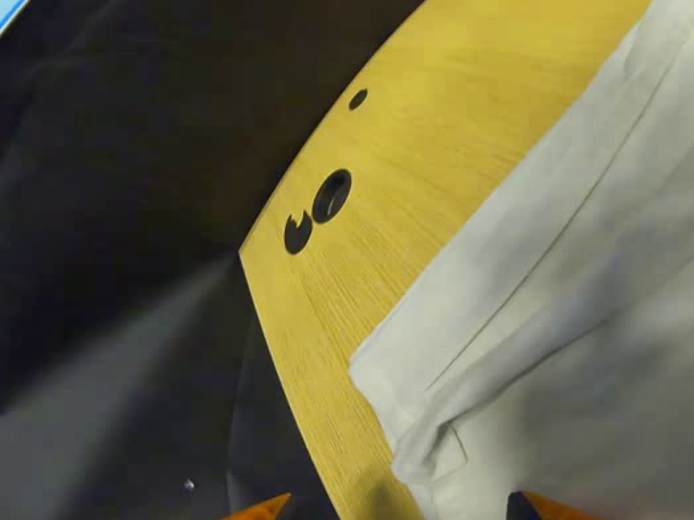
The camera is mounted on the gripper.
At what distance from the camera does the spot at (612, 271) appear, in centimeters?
13.2 cm

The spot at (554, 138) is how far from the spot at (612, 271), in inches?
3.9 in

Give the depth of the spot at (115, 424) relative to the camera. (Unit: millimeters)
416 mm

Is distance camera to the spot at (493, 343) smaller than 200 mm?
yep

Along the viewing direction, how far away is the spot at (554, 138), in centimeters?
19.2 cm

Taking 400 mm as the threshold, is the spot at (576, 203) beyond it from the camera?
nope

